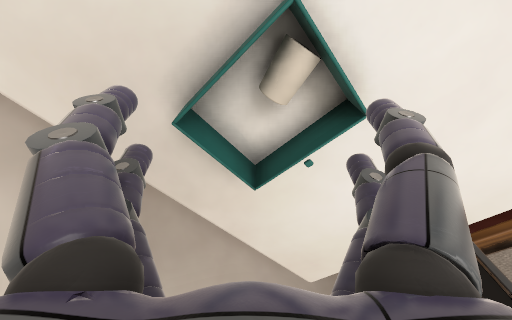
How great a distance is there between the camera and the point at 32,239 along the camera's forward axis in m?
0.041

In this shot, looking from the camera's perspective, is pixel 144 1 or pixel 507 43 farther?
pixel 507 43

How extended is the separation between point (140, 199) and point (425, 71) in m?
0.328

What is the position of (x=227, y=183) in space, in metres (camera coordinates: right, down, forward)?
(-0.049, 0.041, 0.351)

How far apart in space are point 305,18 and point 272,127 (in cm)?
14.0

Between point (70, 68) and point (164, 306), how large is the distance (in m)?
0.323

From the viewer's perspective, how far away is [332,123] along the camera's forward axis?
0.254 meters

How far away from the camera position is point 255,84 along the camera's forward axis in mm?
254

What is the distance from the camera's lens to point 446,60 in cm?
23.9

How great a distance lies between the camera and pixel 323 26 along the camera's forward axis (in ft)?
0.719

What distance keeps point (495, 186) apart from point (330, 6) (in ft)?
1.404

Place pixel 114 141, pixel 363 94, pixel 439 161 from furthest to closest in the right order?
pixel 363 94 → pixel 114 141 → pixel 439 161

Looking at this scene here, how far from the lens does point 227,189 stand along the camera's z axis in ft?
1.180

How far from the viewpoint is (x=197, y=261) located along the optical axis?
0.495m

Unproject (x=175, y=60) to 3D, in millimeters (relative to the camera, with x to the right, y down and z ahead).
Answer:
(-94, -116, 238)

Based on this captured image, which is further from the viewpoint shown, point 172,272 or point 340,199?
point 172,272

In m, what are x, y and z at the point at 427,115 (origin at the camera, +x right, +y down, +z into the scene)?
(0.236, -0.061, 0.280)

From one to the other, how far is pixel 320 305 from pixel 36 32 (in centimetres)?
35.2

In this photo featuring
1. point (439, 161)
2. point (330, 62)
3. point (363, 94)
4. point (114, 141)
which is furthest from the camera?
point (363, 94)

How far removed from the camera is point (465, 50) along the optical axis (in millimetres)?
233

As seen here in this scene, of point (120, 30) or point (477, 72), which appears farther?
point (477, 72)

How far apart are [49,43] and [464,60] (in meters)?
0.476

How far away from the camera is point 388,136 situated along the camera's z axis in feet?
0.335
